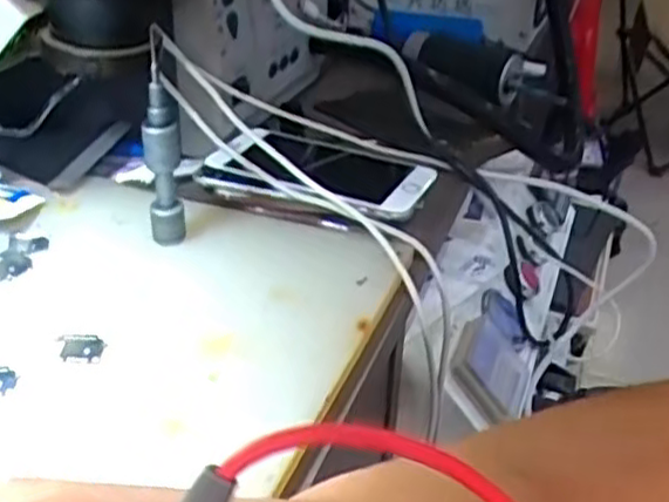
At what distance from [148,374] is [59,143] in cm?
25.6

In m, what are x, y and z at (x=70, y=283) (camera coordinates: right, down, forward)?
(-0.128, 0.016, 0.390)

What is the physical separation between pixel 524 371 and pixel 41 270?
0.986ft

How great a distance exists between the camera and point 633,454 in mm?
283

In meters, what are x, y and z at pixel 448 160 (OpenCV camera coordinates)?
(0.073, -0.058, 0.510)

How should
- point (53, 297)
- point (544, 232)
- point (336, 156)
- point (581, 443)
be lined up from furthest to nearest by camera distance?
point (544, 232), point (336, 156), point (53, 297), point (581, 443)

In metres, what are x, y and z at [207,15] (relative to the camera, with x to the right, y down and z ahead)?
(-0.075, -0.140, 0.475)

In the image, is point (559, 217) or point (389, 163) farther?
point (559, 217)

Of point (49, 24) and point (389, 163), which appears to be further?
point (389, 163)

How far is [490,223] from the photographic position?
1.936 feet

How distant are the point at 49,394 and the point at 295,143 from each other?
262 millimetres

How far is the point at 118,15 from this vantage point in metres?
0.395

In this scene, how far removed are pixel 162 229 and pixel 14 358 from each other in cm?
10.7

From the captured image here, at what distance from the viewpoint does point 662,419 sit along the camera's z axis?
30.9 cm

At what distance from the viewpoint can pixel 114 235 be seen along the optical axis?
42.9 centimetres

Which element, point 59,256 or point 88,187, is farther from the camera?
point 88,187

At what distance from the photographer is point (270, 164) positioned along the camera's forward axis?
0.451 metres

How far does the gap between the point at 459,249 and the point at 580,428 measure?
274mm

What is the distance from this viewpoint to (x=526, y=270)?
0.580 m

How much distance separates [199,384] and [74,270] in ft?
0.377

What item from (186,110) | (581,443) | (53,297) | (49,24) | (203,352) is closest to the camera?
(581,443)

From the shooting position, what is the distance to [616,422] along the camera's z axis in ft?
0.984

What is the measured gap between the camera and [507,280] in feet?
1.841
